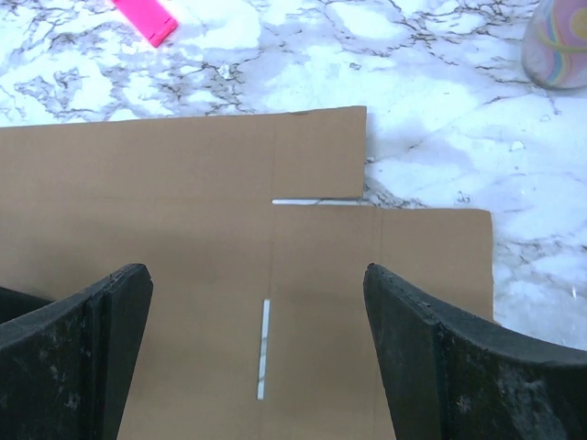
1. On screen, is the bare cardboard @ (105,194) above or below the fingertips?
above
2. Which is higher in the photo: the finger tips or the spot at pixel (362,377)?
the finger tips
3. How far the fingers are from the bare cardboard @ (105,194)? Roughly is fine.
~187 millimetres
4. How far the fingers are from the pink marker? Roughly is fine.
~237 millimetres
